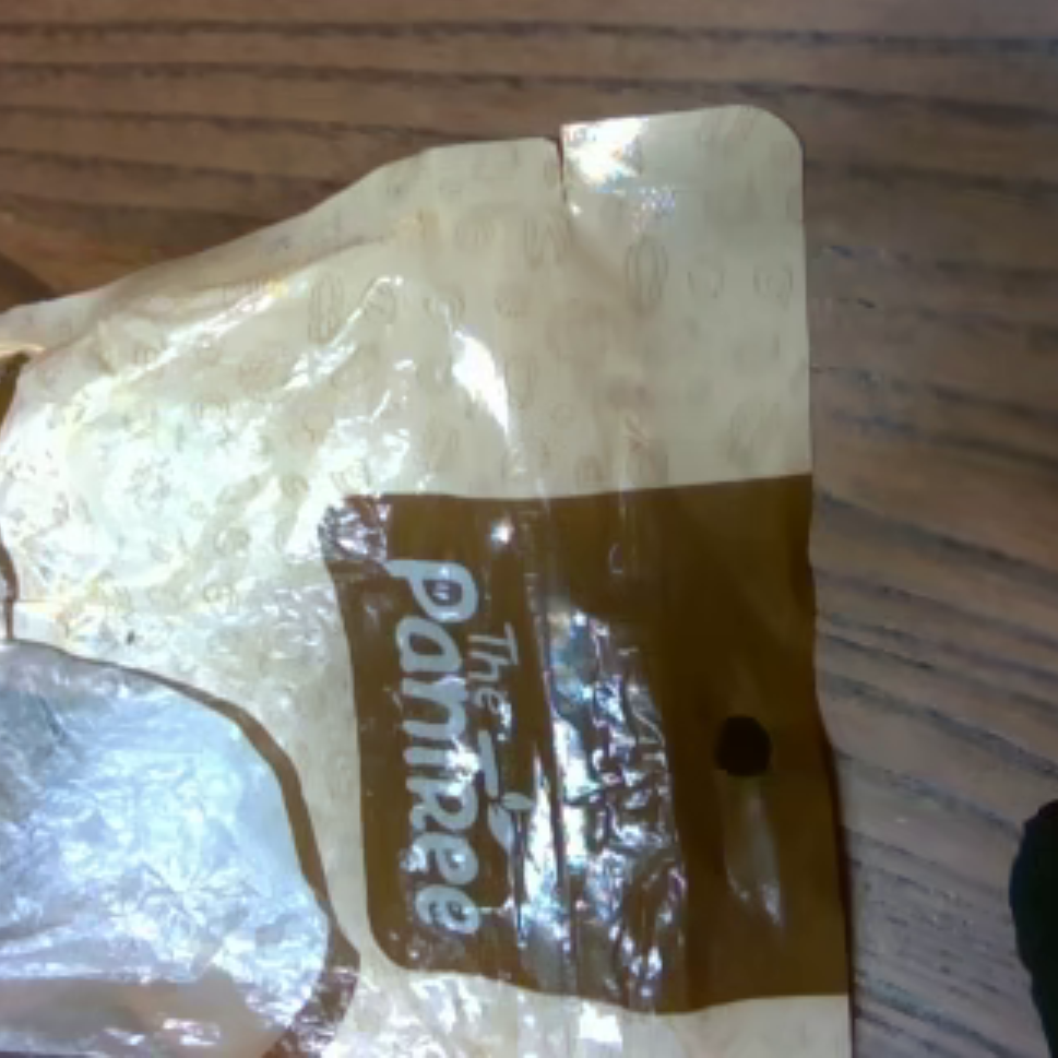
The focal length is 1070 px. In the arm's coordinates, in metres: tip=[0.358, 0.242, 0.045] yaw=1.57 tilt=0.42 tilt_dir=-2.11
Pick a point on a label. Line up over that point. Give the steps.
Label: pixel (594, 764)
Going straight down, the gripper lands at: (627, 676)
Gap right in the image: about -0.004 m
Gap up in the image: about -0.013 m
Image right, in the arm's axes = (cos(yaw), sin(yaw)) = (cos(1.57), sin(1.57)) = (0.001, 1.000)
Image up, in the arm's axes = (-sin(yaw), cos(yaw)) = (-1.000, 0.001)
Move = gap right * image right + gap up * image up = -0.004 * (0.001, 1.000) + (-0.013) * (-1.000, 0.001) = (0.013, -0.004) m
Goal = tip + move = (0.358, 0.242) + (0.013, -0.004) = (0.371, 0.238) m
Distance to move = sqrt(0.013^2 + (-0.004)^2) = 0.014 m
Already lined up (within 0.02 m)? 0.014 < 0.02, so yes
